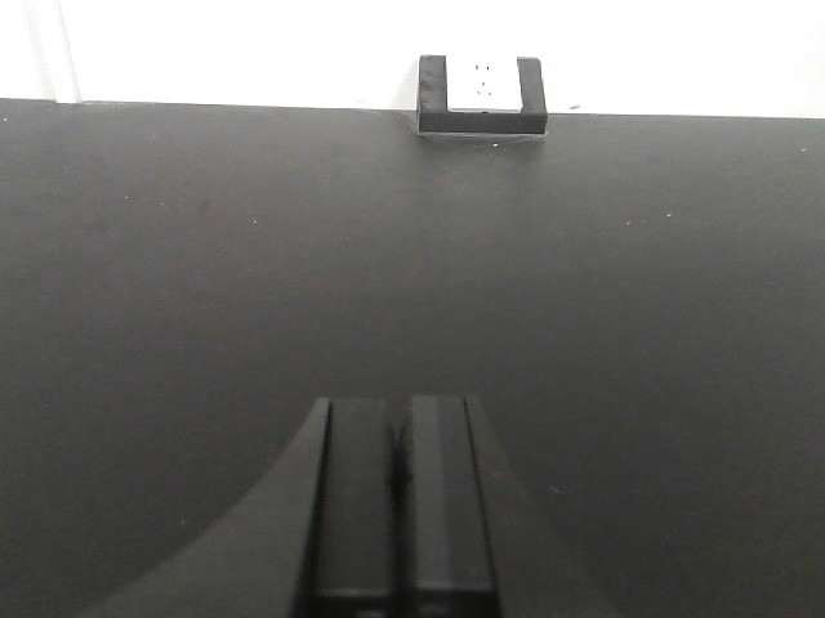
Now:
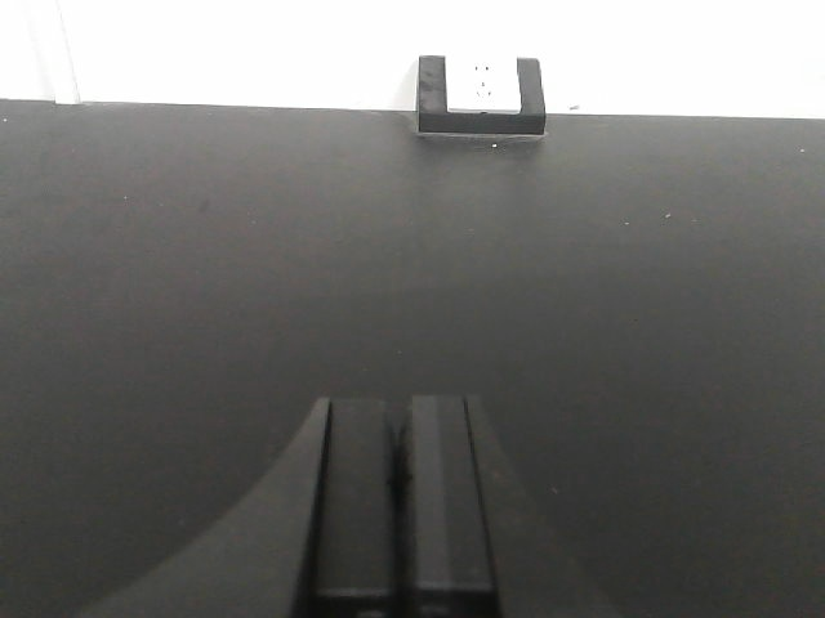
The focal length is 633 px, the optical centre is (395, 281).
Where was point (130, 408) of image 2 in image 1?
[130, 408]
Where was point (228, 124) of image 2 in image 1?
[229, 123]
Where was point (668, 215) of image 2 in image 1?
[669, 215]
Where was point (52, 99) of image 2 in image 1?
[52, 98]
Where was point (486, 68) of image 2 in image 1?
[487, 68]
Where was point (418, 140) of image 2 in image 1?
[418, 140]
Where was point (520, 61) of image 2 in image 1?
[520, 60]
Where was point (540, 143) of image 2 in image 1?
[541, 143]
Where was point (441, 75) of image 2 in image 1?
[442, 74]
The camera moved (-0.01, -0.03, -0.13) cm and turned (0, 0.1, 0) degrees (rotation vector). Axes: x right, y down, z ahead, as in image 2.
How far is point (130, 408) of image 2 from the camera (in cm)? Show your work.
Match in image 1: (130, 408)
Lens distortion: small
Without the rotation = (130, 408) rotated by (0, -0.1, 0) degrees = (129, 408)
Shift in x = 129 − 130 = -1 px, too small to triangulate
Depth ≈ 33.8 cm
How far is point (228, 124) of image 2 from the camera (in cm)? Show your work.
Match in image 1: (229, 123)
Lens distortion: small
Without the rotation = (229, 123) rotated by (0, -0.1, 0) degrees = (228, 123)
Shift in y = 123 − 124 = -1 px, too small to triangulate
Depth ≈ 74.0 cm
